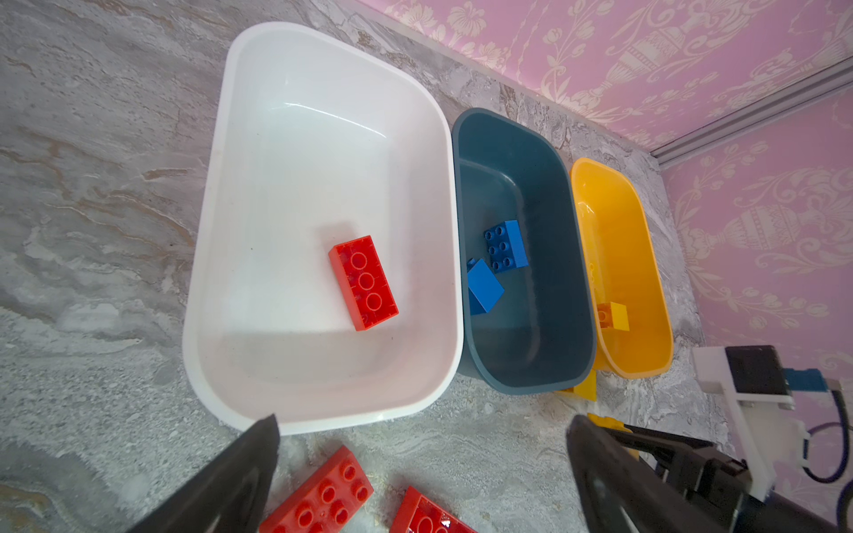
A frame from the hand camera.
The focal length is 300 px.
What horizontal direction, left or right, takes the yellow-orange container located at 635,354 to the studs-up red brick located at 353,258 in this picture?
Left

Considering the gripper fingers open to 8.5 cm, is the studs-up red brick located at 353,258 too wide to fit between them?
Nope

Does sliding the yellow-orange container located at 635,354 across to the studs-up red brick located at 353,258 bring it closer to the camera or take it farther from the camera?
Closer

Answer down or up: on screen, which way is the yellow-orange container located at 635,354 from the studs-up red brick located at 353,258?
Down

